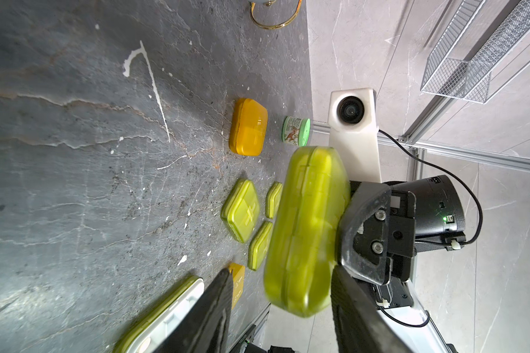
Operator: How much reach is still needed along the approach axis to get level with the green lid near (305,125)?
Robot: 37.5 cm.
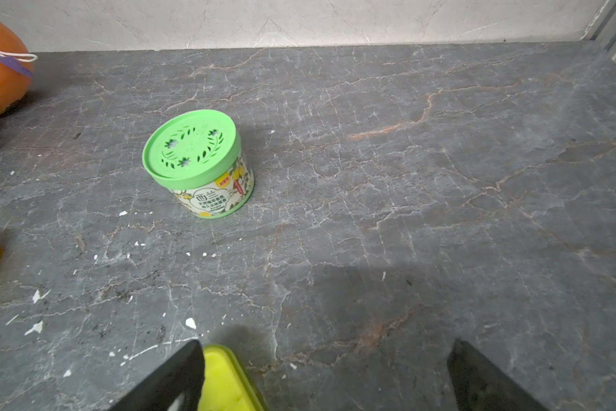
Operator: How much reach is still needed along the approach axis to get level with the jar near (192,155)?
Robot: 11.6 cm.
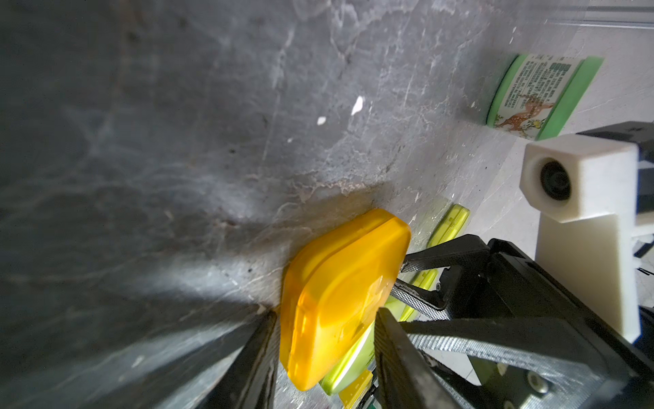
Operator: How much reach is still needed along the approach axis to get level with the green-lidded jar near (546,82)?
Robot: 13.0 cm.
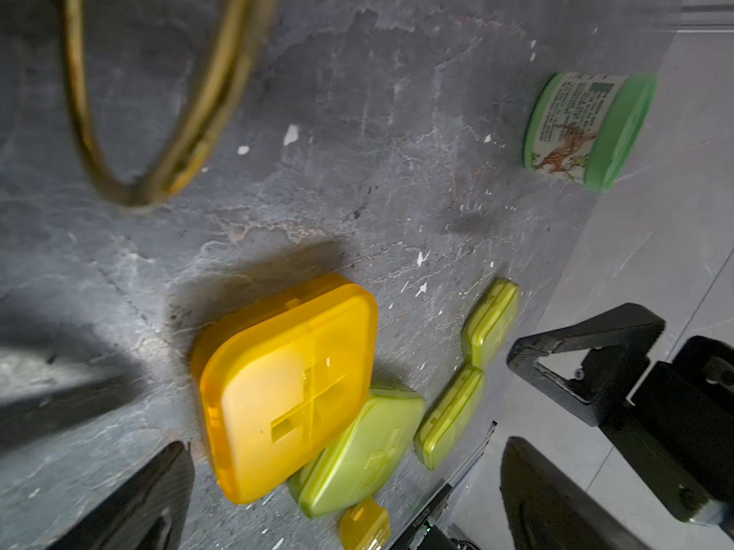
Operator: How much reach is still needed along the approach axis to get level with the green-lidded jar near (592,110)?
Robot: 15.3 cm.
